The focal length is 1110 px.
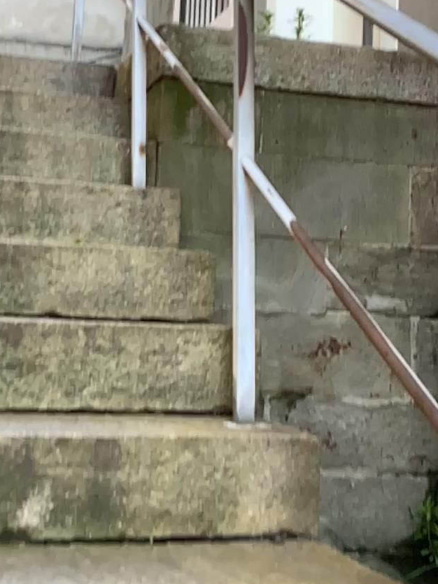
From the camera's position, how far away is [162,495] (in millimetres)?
1818

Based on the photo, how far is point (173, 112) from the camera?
11.0 feet

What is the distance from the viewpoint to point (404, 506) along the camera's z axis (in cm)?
324

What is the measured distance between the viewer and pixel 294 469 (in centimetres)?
192

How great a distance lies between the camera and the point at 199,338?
223 centimetres

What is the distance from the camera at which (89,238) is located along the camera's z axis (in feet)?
8.54

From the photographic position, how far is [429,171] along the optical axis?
132 inches

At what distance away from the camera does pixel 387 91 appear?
3.35 meters

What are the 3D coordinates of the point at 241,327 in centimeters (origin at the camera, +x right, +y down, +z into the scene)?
(4, 6, 201)

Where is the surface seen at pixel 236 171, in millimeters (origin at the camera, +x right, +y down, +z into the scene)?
(30, -215, 1963)

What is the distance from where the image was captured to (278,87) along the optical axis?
3.27 metres
